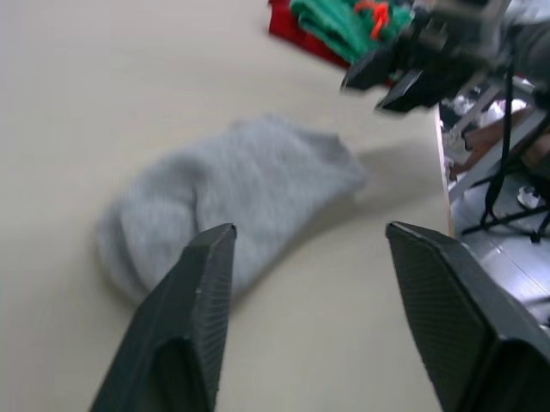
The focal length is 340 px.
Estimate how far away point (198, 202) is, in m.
0.146
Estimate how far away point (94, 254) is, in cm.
15.0
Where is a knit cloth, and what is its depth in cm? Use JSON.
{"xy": [262, 176], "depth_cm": 19.3}
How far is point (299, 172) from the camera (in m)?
0.212
